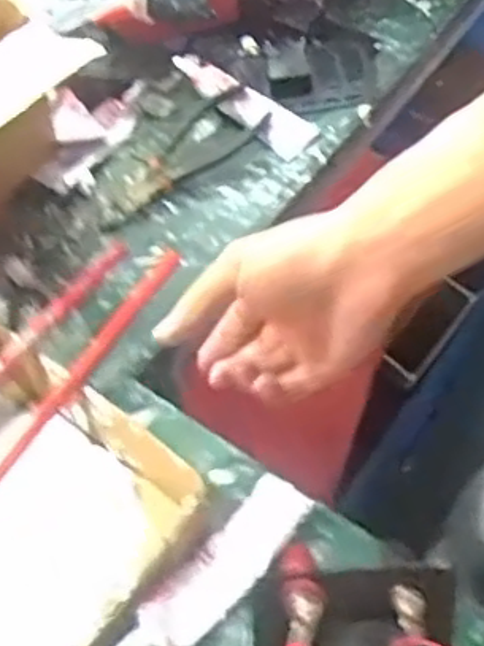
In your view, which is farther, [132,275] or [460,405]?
[460,405]

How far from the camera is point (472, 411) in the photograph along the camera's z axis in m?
1.06

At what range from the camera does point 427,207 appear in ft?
1.37

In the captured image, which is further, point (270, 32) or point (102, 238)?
point (270, 32)

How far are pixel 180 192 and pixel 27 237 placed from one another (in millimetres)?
117

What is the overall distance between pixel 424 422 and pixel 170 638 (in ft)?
2.09

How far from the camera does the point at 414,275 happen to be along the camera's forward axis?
0.44 meters

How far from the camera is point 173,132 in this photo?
0.73 m

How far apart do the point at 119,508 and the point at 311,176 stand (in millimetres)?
288

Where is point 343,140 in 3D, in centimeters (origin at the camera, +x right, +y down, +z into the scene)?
(8.2, -14.7, 70.5)

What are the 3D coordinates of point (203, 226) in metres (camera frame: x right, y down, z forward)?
(-0.028, -0.072, 0.660)

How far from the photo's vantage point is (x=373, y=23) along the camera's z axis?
784 mm

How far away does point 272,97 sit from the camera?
72.7 cm

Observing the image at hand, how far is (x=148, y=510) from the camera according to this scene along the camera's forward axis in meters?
0.54

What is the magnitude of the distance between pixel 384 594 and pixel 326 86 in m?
0.43

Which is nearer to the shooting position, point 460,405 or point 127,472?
point 127,472

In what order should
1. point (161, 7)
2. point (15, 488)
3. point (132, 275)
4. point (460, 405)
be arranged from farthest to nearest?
point (460, 405) > point (161, 7) > point (132, 275) > point (15, 488)

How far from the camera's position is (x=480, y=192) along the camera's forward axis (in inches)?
16.22

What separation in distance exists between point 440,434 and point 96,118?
22.65 inches

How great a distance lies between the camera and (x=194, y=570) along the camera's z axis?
0.52 m

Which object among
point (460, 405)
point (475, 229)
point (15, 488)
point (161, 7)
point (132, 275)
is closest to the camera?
point (475, 229)

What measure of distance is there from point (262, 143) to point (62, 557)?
0.34m

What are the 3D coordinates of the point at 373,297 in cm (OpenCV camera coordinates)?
(6.6, -1.3, 44.6)
